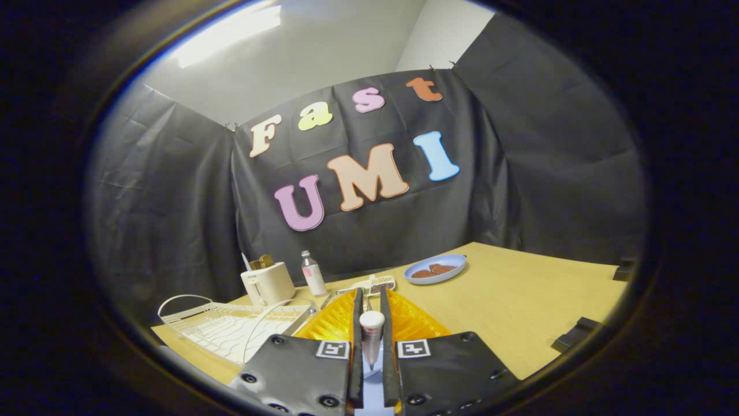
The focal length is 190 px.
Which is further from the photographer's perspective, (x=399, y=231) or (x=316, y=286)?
(x=399, y=231)

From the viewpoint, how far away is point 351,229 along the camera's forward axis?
973mm

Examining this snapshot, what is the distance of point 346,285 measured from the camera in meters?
0.71

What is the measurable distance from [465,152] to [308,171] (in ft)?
2.85

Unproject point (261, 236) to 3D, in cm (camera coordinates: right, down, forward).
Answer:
(-68.4, 14.1, 98.8)

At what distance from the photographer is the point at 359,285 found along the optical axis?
61.7 centimetres

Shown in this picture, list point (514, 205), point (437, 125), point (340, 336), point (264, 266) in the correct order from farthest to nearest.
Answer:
point (437, 125) > point (514, 205) > point (264, 266) > point (340, 336)

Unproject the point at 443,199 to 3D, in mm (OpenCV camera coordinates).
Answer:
(336, -94, 897)

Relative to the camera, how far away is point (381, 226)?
0.95 meters

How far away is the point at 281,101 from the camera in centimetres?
103.1

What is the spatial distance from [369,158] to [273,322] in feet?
3.06

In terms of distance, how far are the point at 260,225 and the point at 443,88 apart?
1546mm

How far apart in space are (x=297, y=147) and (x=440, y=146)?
824 millimetres

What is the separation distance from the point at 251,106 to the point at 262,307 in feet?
5.32

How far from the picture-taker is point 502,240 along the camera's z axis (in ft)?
2.62

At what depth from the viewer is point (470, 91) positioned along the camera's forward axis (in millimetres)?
828

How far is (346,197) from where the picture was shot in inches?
38.36

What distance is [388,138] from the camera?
37.48 inches

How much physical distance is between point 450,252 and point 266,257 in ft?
2.53

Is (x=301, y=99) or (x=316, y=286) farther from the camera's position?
(x=301, y=99)

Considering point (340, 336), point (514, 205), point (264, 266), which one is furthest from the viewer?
point (514, 205)

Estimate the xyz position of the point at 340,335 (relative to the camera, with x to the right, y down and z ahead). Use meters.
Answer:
(-0.017, 0.068, 0.075)
